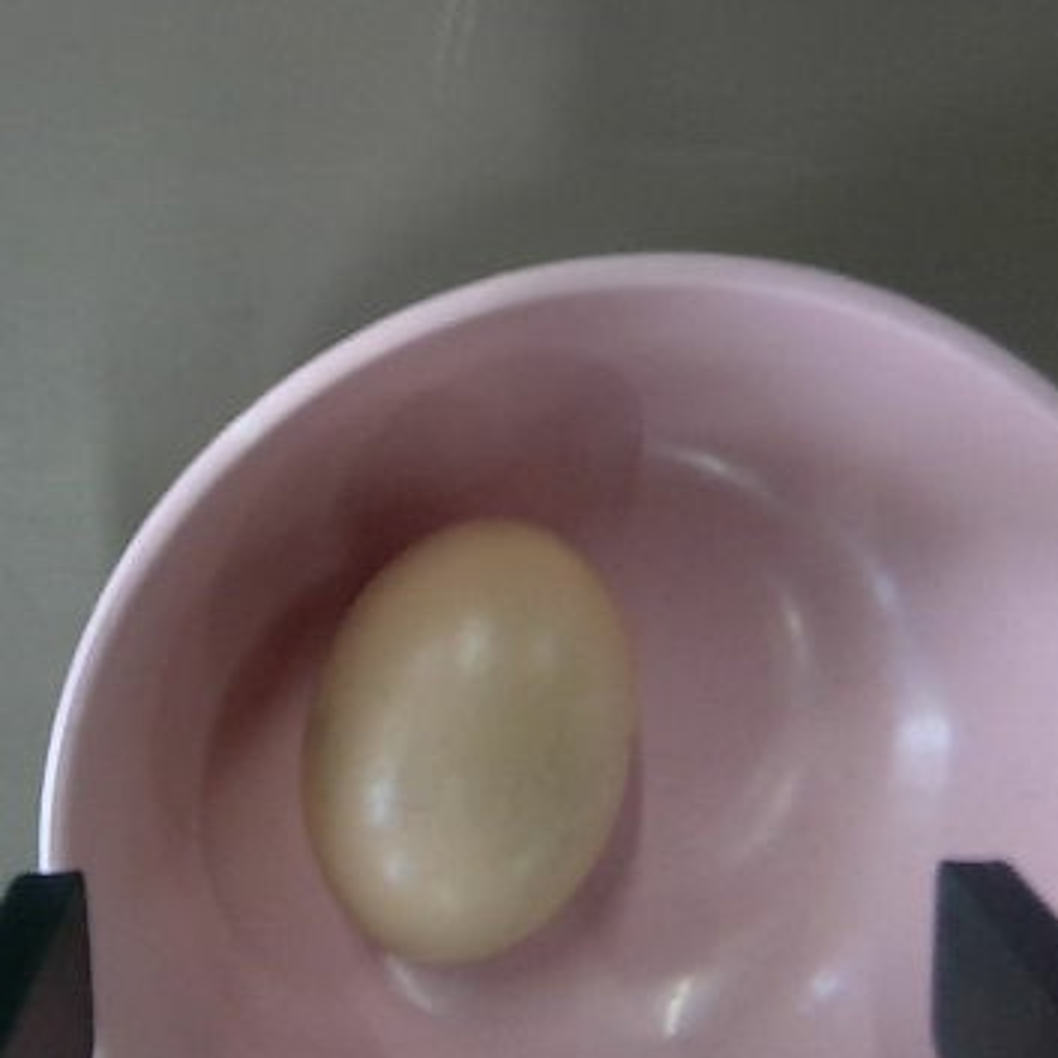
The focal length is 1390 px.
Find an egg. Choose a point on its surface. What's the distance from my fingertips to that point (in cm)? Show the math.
Where the fingertips would meet: at (498, 898), depth ≈ 16.0 cm
Egg: at (475, 711), depth ≈ 17.4 cm
Forward = object depth − fingertip depth = 17.4 − 16.0 = 1.4 cm
Right of the fingertips ≈ -0.2 cm
Down from the fingertips ≈ -1.8 cm
Straight-line distance = √(forward² + right² + down²) = √(1.4² + (-0.2)² + (-1.8)²) = 2.3 cm
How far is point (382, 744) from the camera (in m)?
0.175
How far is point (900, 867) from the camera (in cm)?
19.0
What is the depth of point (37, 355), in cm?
20.0
